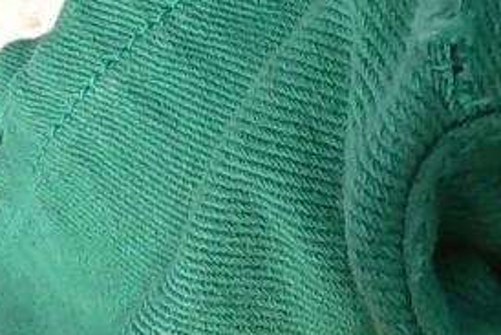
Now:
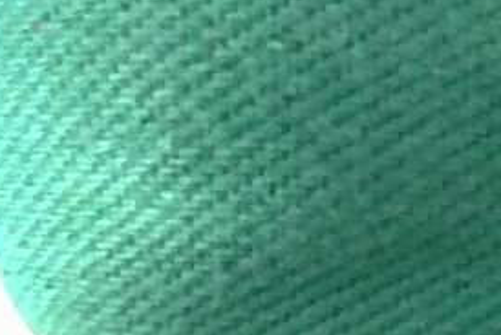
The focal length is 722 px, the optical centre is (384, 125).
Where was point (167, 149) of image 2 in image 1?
out of view
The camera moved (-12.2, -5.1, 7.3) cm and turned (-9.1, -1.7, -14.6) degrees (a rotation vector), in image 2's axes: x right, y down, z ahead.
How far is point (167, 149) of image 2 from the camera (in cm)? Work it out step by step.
In image 1: out of view, so can't triangulate
Depth by eye ≈ 5.2 cm
